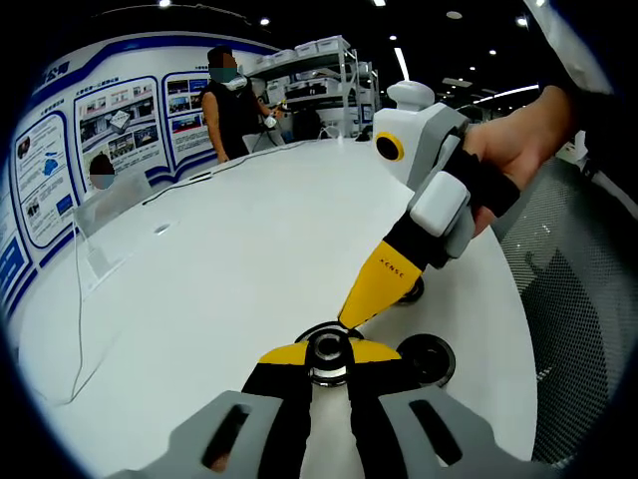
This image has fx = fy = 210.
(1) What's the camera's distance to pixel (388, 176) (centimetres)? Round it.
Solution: ~50 cm
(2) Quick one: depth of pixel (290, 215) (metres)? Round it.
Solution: ~0.34 m
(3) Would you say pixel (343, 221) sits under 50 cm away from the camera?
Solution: yes
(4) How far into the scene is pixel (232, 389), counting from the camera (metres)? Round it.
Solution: ~0.11 m
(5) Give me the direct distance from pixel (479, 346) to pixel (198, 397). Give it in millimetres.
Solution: ~215 mm
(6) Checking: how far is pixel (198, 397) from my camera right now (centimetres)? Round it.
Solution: ~10 cm
